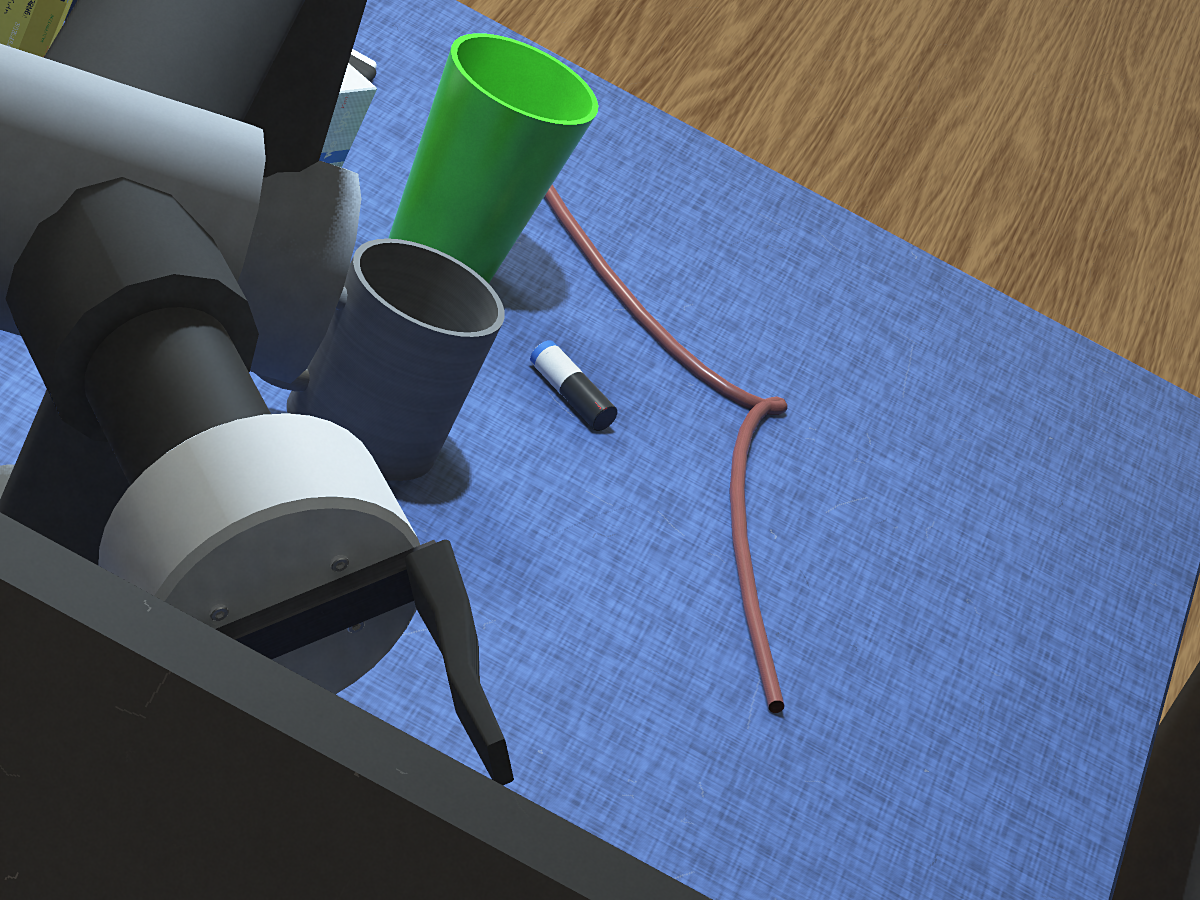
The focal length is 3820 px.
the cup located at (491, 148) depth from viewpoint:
1.73 m
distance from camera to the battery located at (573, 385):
1.74 m
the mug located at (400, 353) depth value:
1.59 m
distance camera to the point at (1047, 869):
1.60 m
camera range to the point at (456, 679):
0.97 m
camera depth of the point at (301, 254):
1.33 m
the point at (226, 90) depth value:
1.15 m
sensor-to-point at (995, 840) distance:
1.60 m
